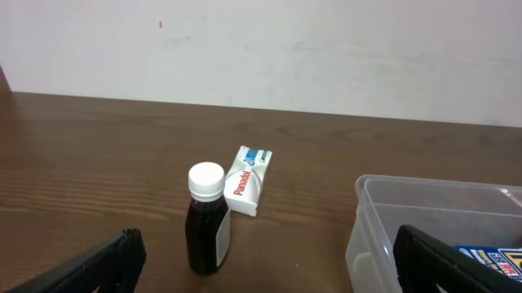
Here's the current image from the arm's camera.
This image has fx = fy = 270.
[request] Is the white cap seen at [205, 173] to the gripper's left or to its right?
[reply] The white cap seen at [205, 173]? left.
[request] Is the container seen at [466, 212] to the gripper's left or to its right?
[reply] The container seen at [466, 212]? right.
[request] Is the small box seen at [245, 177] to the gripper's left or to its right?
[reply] The small box seen at [245, 177]? left.
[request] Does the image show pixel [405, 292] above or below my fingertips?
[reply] Pixel [405, 292] appears below the fingertips in the image.
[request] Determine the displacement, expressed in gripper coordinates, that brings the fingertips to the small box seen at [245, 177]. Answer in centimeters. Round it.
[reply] It's 2 cm left, 12 cm down and 22 cm forward in the gripper's frame.
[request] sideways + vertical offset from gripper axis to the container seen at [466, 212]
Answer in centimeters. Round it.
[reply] Go 21 cm right and 10 cm down.
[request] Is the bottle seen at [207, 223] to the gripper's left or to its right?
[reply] The bottle seen at [207, 223]? left.
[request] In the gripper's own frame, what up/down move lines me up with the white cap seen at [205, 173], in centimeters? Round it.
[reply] Go 4 cm down.
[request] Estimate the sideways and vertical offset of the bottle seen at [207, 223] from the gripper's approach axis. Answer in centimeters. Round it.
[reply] The in-plane displacement from the gripper axis to the bottle seen at [207, 223] amounts to 5 cm left and 8 cm down.
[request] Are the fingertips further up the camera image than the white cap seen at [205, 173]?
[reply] No.
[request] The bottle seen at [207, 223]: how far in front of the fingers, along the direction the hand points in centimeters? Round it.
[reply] The bottle seen at [207, 223] is 10 cm ahead.
